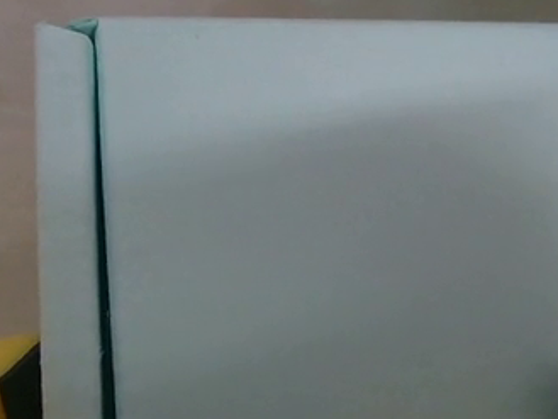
The camera sees the box at (341,246) at a depth of 9.3 centimetres.
Measured sideways from the fingers, the position of the box at (341,246) is 0.2 centimetres to the right.
Viewed through the wrist-mounted camera, the box at (341,246) is displaced vertically from the gripper's boresight by 1.7 centimetres up.
